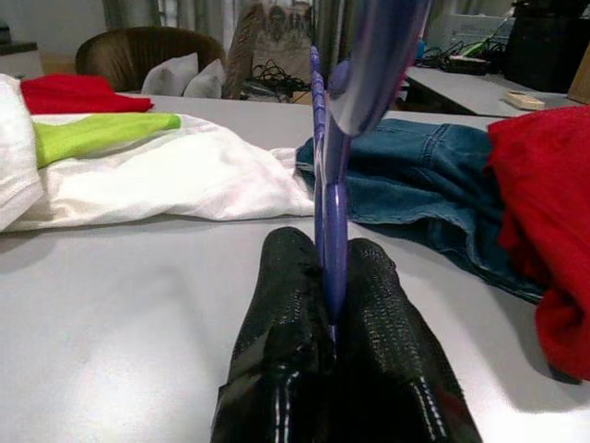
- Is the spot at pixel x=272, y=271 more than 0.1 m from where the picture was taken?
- No.
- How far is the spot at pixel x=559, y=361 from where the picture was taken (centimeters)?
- About 19.9 cm from the camera.
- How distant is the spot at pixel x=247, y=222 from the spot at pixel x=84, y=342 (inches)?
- Approximately 6.2 in.
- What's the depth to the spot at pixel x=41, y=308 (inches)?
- Close to 8.7 in.
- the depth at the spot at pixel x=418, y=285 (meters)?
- The camera is 0.267 m from the spot at pixel x=418, y=285.
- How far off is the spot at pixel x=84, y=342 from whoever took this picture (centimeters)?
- Looks like 20.3 cm.
